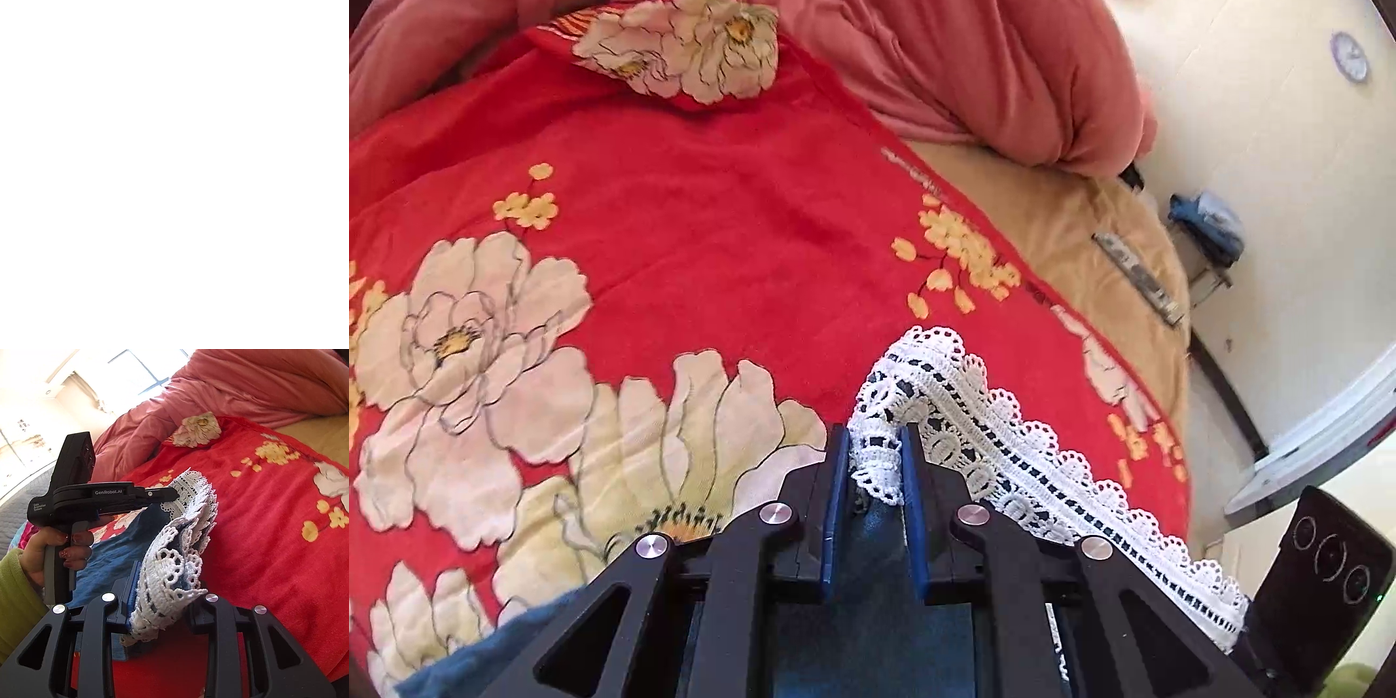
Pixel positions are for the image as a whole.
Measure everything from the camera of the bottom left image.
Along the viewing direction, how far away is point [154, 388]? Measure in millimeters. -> 2502
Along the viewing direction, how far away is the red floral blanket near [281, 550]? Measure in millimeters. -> 109
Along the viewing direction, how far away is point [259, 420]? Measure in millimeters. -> 332
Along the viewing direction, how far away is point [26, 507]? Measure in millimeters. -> 991
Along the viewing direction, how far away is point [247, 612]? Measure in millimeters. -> 73
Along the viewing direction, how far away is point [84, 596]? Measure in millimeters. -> 220
